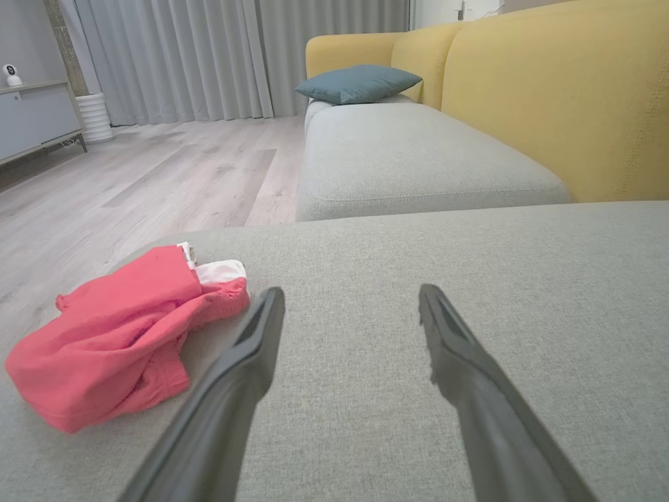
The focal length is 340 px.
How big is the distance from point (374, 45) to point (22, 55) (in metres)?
2.58

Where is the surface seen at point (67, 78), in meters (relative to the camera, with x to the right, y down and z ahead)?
(-2.114, -1.366, 2.764)

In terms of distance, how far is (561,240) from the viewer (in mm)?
375

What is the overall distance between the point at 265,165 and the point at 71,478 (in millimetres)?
1992

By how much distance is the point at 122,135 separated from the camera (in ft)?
10.49

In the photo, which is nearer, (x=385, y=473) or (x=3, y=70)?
(x=385, y=473)

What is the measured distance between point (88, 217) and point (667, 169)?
1.93 m

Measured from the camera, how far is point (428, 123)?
109.3cm

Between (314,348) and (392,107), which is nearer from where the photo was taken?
(314,348)

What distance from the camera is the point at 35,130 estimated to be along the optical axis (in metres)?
2.20

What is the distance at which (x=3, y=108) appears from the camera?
1970 millimetres

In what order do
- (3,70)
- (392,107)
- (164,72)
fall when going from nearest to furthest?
(392,107), (3,70), (164,72)

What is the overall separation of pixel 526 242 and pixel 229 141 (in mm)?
2721

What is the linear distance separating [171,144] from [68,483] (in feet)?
9.65

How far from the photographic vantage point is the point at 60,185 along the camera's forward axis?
1987 mm

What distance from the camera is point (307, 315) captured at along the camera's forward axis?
11.83 inches

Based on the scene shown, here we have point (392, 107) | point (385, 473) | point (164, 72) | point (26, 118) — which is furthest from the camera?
point (164, 72)

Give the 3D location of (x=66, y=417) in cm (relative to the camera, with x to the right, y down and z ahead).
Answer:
(-15.0, 9.3, 18.7)

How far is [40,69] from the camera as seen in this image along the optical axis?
105.98 inches

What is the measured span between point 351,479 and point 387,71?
1906 millimetres

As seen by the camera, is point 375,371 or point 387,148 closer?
point 375,371

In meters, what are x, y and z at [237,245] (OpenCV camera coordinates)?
(-0.123, -0.007, 0.443)

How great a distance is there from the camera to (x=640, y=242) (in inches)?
14.16
